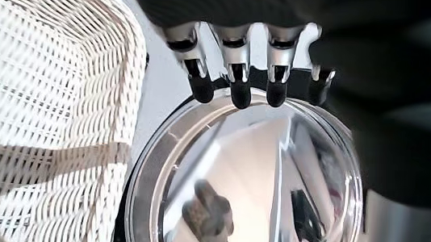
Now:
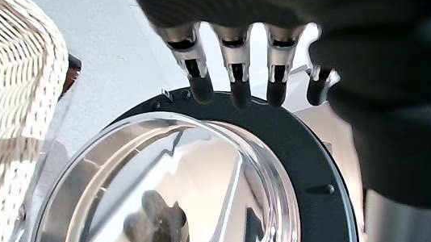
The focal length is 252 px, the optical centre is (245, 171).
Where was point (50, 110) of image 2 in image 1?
[138, 91]
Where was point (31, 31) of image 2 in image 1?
[113, 22]
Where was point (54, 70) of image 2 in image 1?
[136, 56]
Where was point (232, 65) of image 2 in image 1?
on the gripper
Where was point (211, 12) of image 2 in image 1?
on the gripper
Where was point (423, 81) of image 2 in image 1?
on the gripper
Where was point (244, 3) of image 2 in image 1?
on the gripper
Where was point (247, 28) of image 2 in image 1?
on the gripper
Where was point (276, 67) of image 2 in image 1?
on the gripper
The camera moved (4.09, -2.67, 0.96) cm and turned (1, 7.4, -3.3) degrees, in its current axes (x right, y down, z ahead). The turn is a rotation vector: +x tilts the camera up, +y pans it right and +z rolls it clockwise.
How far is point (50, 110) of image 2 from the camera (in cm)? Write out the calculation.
In image 1: (138, 91)
Lens distortion: small
With the camera's turn undone = (138, 91) rotated by (-1, -7.4, 3.3) degrees = (103, 83)
Disparity in x = 103 − 50 = 53 px
Pixels from centre = 103 − 245 = -142 px
Depth = (focal length × move right − pixels from centre × move ahead) ÷ disparity = (252 × 4.09 − (-142) × 0.96) ÷ 53 = (1030.68 − (-136.32)) ÷ 53 = 1167 ÷ 53 = 22.0 cm
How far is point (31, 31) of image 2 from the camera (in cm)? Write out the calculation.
In image 1: (113, 22)
Lens distortion: small
With the camera's turn undone = (113, 22) rotated by (-1, -7.4, 3.3) degrees = (80, 8)
Disparity in x = 80 − 31 = 49 px
Pixels from centre = 80 − 245 = -165 px
Depth = (focal length × move right − pixels from centre × move ahead) ÷ disparity = (252 × 4.09 − (-165) × 0.96) ÷ 49 = (1030.68 − (-158.4)) ÷ 49 = 1189.08 ÷ 49 = 24.3 cm
